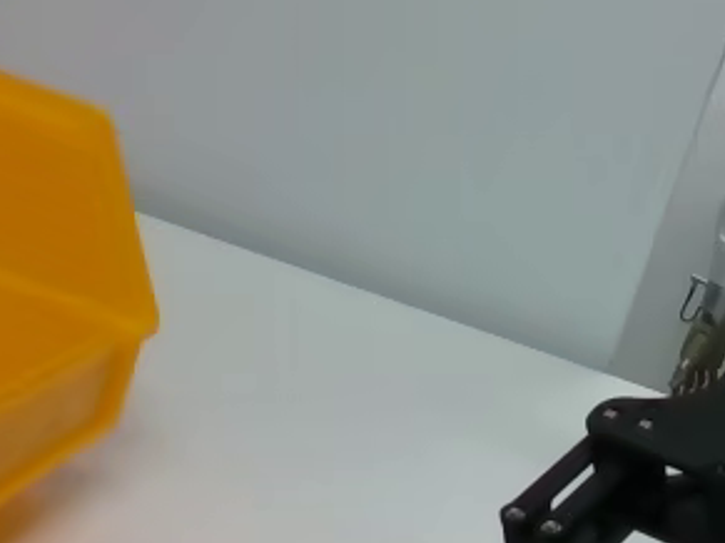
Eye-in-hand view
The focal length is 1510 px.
Depth estimate for pixel (708,315), please. [centimetres]
Answer:
approx. 247.9 centimeters
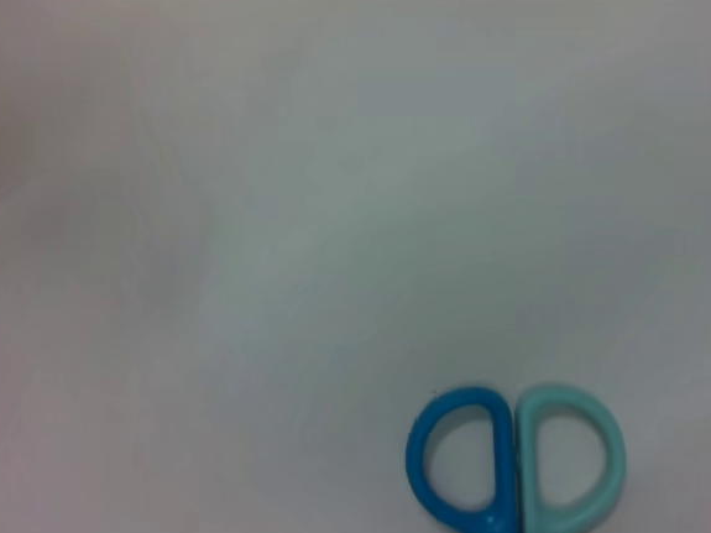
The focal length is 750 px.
Depth estimate for pixel (594,26), please. [centimetres]
Answer:
approx. 19.2 centimeters
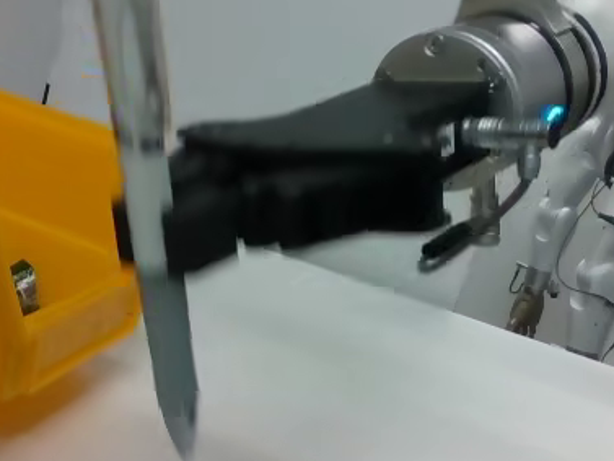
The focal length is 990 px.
Depth estimate for pixel (64,292), please. [centimetres]
Answer:
approx. 50.9 centimeters
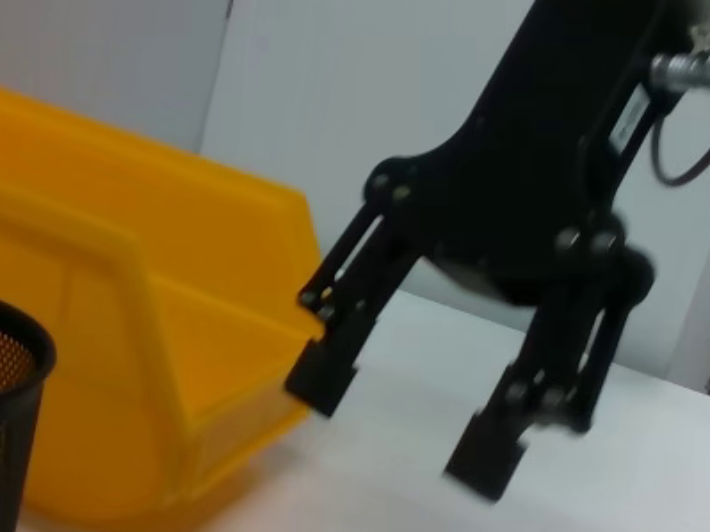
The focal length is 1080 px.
Depth estimate for pixel (41,493), please. [centimetres]
Answer:
approx. 40.5 centimeters
